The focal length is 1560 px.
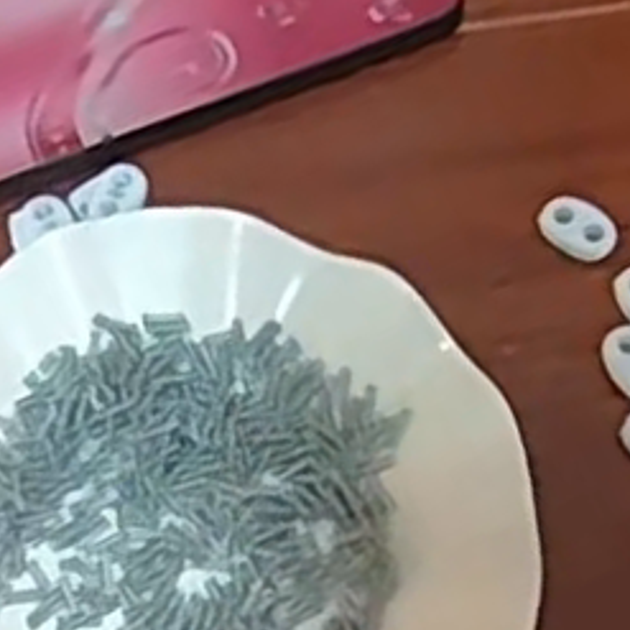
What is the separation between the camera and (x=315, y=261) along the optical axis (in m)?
0.424

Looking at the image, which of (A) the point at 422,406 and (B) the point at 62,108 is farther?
(B) the point at 62,108

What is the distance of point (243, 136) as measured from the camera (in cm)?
46.5

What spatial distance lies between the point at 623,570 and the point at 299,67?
177 millimetres

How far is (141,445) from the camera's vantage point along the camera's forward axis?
0.419 metres

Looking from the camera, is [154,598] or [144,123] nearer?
[154,598]

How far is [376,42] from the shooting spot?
0.472 m

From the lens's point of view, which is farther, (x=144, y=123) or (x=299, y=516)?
(x=144, y=123)

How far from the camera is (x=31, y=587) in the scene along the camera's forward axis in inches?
15.98

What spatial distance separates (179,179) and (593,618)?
173 mm

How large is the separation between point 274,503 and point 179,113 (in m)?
0.127

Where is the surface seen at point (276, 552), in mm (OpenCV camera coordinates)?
(-10, 62, 405)

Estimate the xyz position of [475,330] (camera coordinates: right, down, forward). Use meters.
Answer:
(0.045, 0.004, 0.440)

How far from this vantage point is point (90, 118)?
462mm

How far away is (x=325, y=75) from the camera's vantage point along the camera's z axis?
1.547 feet

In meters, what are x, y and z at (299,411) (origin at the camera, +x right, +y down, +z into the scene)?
(-0.004, 0.026, 0.417)

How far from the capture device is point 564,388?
42.9cm

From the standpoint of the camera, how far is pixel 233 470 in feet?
1.361

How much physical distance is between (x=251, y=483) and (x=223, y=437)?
0.015 metres

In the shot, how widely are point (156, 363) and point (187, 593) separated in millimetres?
64

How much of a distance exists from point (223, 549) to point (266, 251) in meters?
0.083
